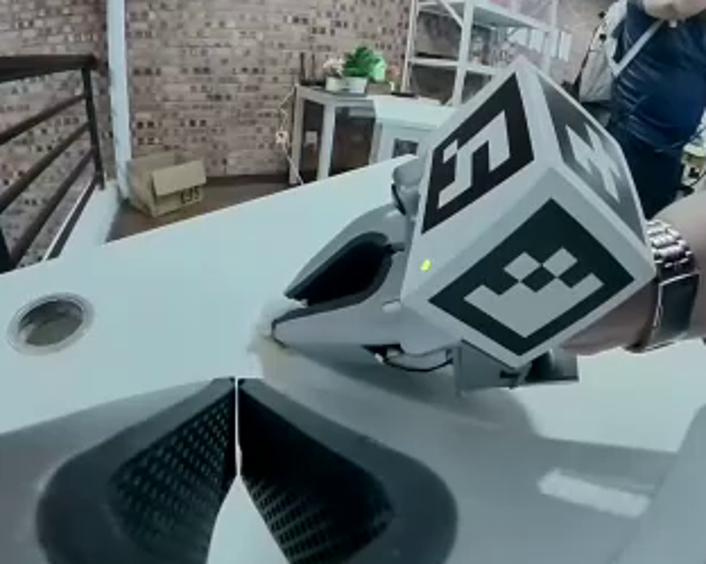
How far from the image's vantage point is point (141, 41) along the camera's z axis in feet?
4.827

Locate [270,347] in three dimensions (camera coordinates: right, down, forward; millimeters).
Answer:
(-53, 45, 228)

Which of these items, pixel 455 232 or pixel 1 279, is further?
pixel 1 279

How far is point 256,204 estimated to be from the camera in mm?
400

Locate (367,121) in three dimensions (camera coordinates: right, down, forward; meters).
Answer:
(0.161, -1.212, 2.506)

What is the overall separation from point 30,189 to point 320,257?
2.597 m

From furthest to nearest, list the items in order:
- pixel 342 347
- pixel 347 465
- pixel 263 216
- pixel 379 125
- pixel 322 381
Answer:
pixel 379 125 → pixel 263 216 → pixel 322 381 → pixel 342 347 → pixel 347 465

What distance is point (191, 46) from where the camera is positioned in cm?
164.0

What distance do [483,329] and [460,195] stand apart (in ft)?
0.147

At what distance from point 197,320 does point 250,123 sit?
7.468 feet

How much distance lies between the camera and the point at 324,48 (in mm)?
2070

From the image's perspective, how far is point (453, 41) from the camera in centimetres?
247.9

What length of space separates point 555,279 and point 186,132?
2.380m

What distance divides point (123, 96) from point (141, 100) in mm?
177

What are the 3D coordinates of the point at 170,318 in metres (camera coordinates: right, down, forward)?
(-0.127, 0.030, 0.225)

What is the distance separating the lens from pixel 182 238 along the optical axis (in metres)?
0.310

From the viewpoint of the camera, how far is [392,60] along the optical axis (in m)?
2.357

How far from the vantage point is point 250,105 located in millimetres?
2050

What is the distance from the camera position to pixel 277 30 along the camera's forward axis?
1.845 meters

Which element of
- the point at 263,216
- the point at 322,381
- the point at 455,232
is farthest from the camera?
the point at 263,216

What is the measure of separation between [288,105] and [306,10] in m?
0.676

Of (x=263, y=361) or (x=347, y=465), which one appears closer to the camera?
(x=347, y=465)

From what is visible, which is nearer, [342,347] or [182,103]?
[342,347]
